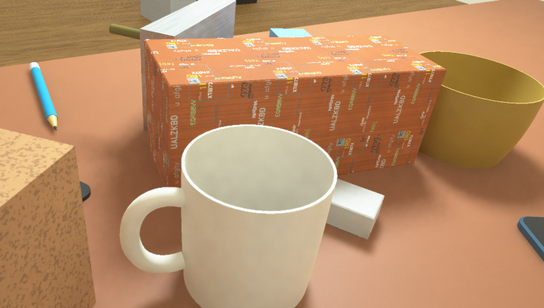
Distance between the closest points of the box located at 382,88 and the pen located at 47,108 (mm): 77 millimetres
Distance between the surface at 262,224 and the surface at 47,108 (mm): 290 millimetres
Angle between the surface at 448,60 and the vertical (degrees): 1°
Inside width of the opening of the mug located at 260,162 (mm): 80 millimetres
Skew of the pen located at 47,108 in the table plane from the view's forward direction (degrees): 35°
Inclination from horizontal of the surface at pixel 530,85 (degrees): 89°
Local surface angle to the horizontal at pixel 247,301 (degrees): 87°
